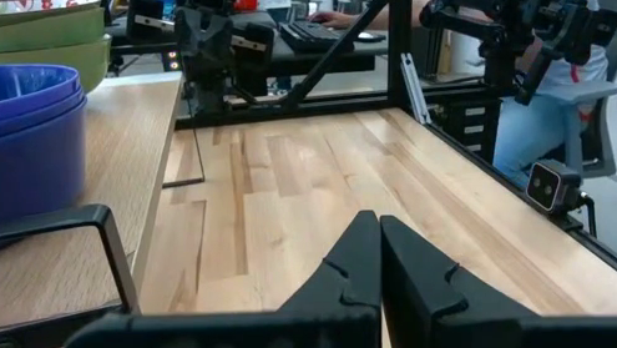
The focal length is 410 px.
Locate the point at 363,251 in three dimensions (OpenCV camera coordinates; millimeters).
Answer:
(11, 16, 81)

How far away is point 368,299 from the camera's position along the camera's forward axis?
6.2 centimetres

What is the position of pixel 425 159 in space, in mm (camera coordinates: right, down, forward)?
(133, -17, 447)

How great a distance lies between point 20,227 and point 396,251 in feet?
0.417

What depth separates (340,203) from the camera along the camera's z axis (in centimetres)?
39.1

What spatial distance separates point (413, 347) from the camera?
2.88 inches

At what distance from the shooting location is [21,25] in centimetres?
29.8

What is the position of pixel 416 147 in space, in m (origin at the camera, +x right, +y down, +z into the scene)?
(0.130, -0.031, 0.473)

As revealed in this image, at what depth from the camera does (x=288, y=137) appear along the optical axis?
53.0cm

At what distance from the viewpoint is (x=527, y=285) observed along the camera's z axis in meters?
0.280

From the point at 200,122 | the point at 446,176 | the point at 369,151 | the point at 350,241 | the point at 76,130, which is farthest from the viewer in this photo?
the point at 200,122

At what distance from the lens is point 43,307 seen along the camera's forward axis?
0.435 feet

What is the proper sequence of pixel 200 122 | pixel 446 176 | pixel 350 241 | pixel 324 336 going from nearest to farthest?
pixel 324 336, pixel 350 241, pixel 446 176, pixel 200 122

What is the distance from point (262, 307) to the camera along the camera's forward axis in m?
0.295

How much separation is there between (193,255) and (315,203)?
119 millimetres

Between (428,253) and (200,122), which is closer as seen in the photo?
(428,253)

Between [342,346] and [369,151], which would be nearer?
[342,346]

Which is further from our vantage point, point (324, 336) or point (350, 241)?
point (350, 241)

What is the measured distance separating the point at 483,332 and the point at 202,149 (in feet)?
1.659

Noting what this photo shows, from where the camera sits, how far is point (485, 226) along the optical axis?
340 mm

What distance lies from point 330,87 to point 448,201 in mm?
359

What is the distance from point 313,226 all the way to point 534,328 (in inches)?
13.16

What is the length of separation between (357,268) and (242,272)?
26.8cm
